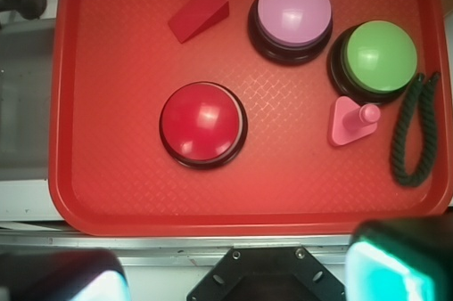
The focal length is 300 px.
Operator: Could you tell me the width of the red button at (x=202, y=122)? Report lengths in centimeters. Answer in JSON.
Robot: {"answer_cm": 7.4}
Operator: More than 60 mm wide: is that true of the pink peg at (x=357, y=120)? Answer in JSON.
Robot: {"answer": false}
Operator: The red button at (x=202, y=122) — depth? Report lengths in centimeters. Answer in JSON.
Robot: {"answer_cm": 26.3}
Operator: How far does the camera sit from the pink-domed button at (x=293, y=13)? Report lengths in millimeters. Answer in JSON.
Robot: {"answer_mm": 272}
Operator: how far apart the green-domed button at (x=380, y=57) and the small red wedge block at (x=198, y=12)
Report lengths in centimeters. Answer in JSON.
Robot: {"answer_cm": 18.3}
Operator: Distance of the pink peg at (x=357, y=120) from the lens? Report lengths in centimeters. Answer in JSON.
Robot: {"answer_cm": 27.5}
